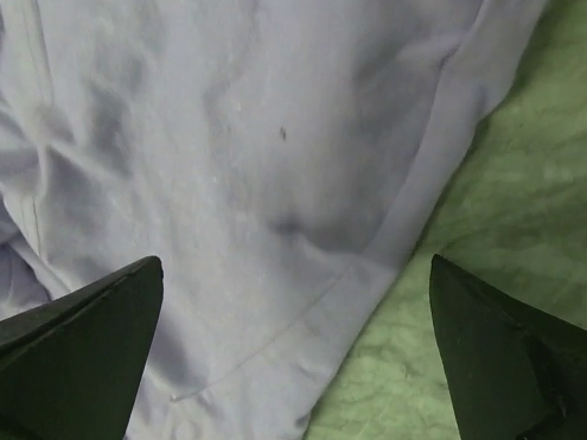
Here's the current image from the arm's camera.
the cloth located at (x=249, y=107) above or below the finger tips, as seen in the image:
above
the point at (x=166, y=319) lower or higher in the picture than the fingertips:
lower
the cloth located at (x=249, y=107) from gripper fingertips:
5.5 centimetres
